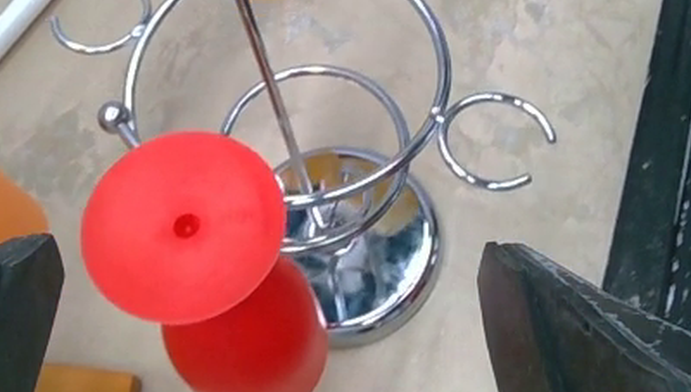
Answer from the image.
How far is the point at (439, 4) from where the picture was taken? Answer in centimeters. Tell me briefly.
The point at (439, 4) has a depth from the camera of 63.0 cm.

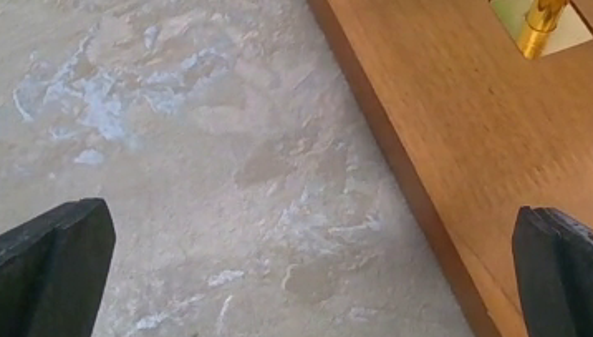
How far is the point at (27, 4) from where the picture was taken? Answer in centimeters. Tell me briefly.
The point at (27, 4) has a depth from the camera of 23.8 cm.

